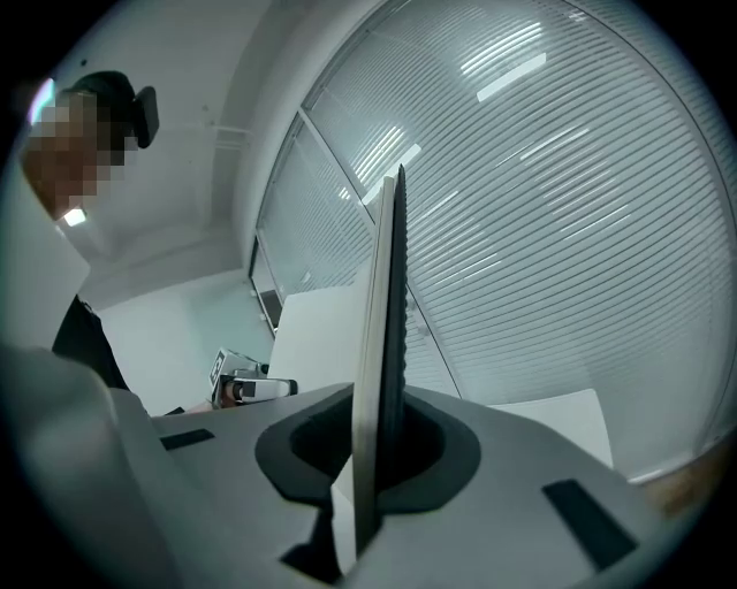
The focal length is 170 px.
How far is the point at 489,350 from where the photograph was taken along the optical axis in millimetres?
552

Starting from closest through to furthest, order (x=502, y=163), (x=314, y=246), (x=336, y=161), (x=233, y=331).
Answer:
(x=502, y=163), (x=336, y=161), (x=314, y=246), (x=233, y=331)

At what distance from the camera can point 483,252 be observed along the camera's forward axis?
0.530 meters

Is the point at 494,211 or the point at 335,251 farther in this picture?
the point at 335,251

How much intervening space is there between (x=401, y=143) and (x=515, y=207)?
51.0cm

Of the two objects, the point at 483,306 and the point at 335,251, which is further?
the point at 335,251

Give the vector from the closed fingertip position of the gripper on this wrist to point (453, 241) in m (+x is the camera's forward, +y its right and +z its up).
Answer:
(0.473, 0.311, 0.243)

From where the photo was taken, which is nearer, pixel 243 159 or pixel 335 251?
pixel 335 251

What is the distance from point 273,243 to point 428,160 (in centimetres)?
154.8

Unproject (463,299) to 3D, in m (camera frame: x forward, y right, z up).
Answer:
(0.591, 0.345, -0.023)

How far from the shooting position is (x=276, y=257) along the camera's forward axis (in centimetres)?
156.7

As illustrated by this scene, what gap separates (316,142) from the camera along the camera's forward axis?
2.856 ft

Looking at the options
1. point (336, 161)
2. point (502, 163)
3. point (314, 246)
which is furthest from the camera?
point (314, 246)

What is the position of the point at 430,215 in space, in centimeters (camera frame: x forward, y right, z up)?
(60.8, 23.1, 29.6)

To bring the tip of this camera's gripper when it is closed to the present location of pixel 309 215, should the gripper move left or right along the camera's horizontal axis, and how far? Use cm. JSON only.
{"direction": "left", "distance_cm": 39.5}

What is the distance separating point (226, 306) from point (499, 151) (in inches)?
128.12

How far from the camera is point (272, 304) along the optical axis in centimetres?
258.0

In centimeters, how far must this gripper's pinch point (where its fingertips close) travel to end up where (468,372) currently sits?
69.2

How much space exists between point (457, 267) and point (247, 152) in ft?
8.900

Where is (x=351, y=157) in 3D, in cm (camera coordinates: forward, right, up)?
(73.8, -8.7, 68.5)

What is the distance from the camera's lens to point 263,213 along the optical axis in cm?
156.2

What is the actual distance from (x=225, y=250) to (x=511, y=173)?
141.89 inches

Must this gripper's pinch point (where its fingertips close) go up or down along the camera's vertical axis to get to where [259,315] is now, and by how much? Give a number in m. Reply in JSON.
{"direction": "down", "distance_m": 0.291}

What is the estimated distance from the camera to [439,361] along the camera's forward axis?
0.671m

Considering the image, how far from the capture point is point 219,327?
2078 mm

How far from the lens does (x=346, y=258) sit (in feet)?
3.043

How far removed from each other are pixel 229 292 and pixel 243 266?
1.638 ft
